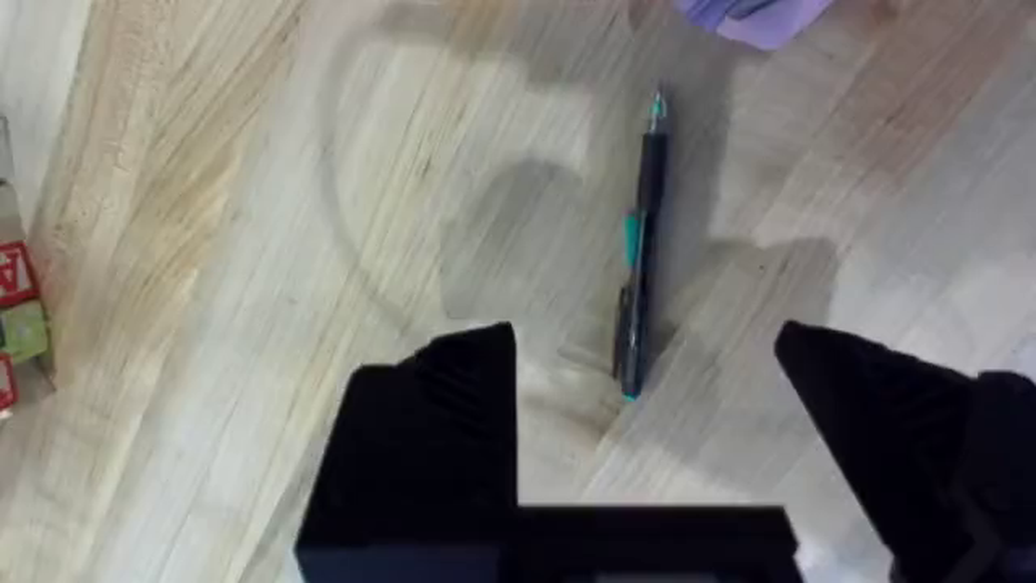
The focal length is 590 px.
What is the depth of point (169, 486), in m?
0.35
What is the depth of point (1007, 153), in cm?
25.3
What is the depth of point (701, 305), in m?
0.29
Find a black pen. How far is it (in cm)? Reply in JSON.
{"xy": [641, 221], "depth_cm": 27.2}
